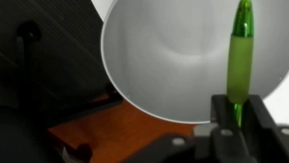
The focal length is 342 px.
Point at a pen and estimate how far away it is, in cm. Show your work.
Pixel: (241, 65)
Opposite edges: (228, 60), (252, 61)
Size in the image = √((252 - 228)² + (61 - 60)²) = 24 px
Real size ≈ 1.1 cm
Distance = focal length · real size / size in the image = 342 · 1.1 / 24 = 15.7 cm
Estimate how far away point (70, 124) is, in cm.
154.2
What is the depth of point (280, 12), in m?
0.296
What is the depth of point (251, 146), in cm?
15.2
